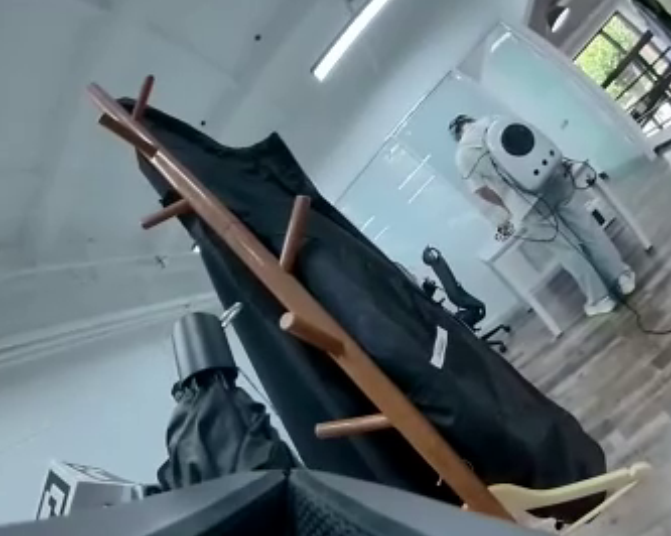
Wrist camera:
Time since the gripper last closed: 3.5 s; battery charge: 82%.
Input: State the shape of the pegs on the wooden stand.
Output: Cylindrical, like short rods
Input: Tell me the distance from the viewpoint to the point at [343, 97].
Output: 4.11 m
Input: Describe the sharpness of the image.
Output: Somewhat soft and slightly blurry
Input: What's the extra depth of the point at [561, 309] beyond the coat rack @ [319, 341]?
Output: 1.97 m
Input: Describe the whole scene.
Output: The tilted view shows an indoor room with pale walls, a glass partition and a wood-look floor. A brown wooden stand with pegs and a large black cloth or garment fill the foreground. In the background, a person wearing a white device on their back stands by a white table.
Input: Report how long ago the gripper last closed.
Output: The gripper last closed 3.5 s ago.
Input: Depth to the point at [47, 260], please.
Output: 2.50 m
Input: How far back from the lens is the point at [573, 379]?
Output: 1.45 m
